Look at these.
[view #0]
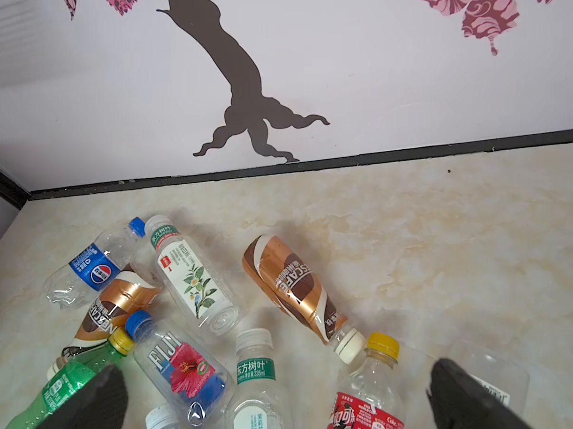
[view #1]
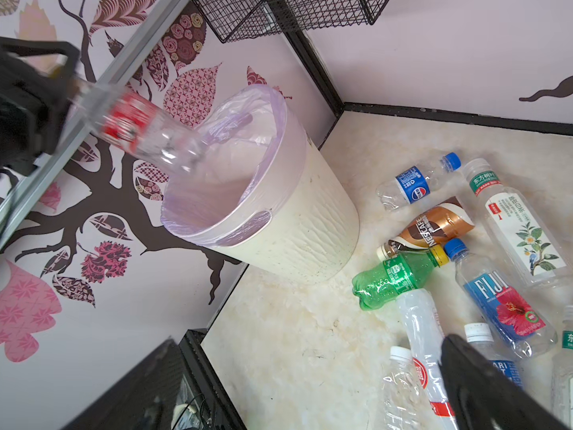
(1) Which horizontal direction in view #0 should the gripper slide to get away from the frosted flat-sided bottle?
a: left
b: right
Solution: b: right
